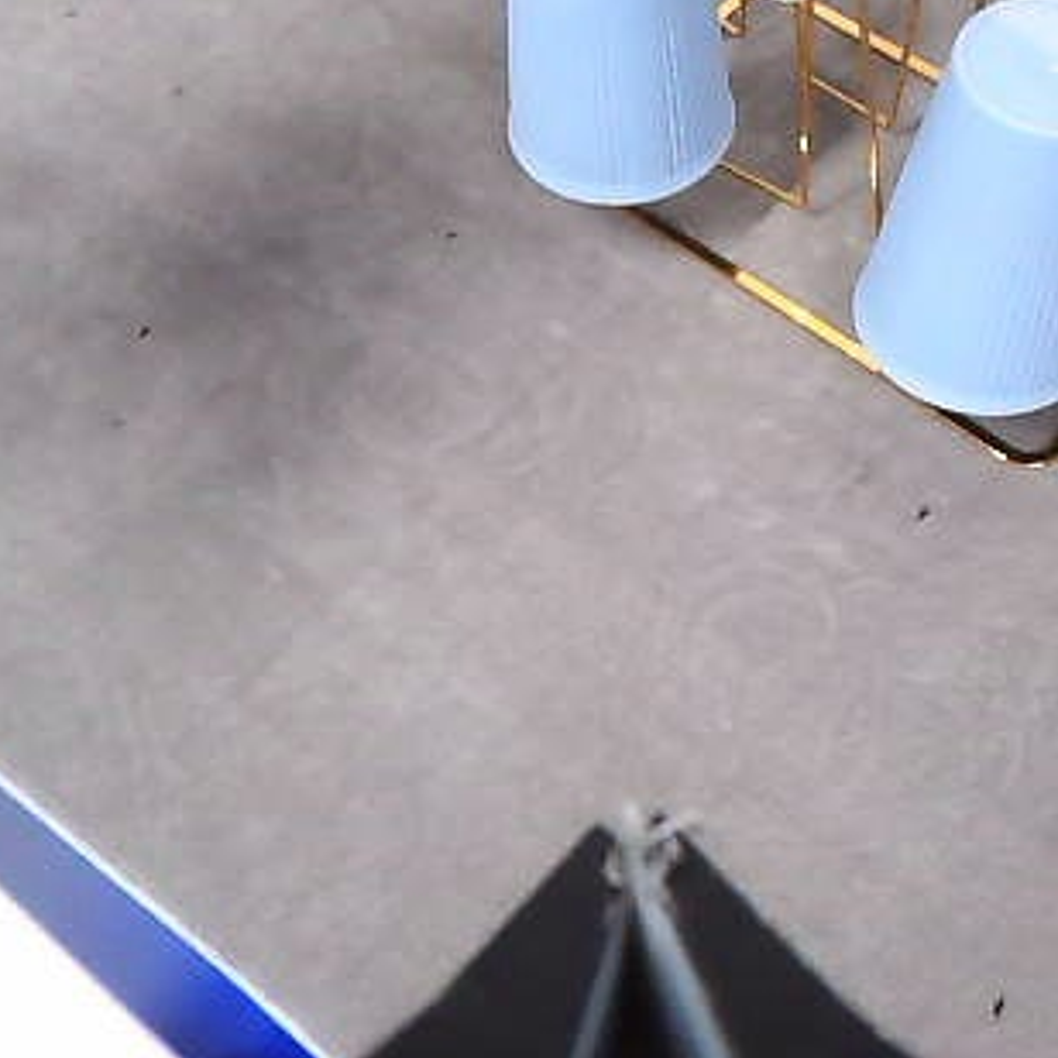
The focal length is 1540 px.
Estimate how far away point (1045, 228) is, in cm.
43.2
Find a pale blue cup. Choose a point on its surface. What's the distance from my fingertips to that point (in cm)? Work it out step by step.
Where the fingertips would meet: pixel (647, 860), depth ≈ 13.4 cm
Pale blue cup: pixel (616, 70), depth ≈ 49.6 cm
Ahead = object depth - fingertip depth = 49.6 - 13.4 = 36.2 cm
Right of the fingertips ≈ -1.0 cm
Down from the fingertips ≈ -18.3 cm
Distance = sqrt(ahead^2 + right^2 + down^2) = sqrt(36.2^2 + (-1.0)^2 + (-18.3)^2) = 40.6 cm
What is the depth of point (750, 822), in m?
0.48
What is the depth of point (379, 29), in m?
0.65
